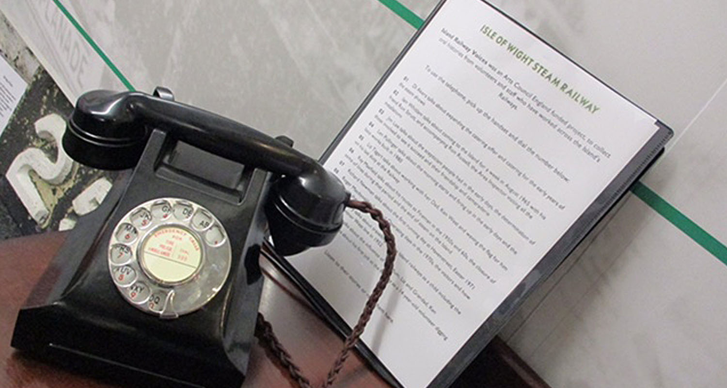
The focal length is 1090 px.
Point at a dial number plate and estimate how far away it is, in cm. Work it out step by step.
Location: (169, 256)
Endpoints: (108, 266), (230, 248)
Apparent size = sqrt((230 - 108)^2 + (266 - 248)^2) = 123 px
Real size ≈ 7.7 cm
Distance = focal length * real size / apparent size = 1090 * 7.7 / 123 = 68.2 cm
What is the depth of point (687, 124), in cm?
68.7
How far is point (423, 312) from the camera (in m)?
0.751
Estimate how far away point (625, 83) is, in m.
0.708
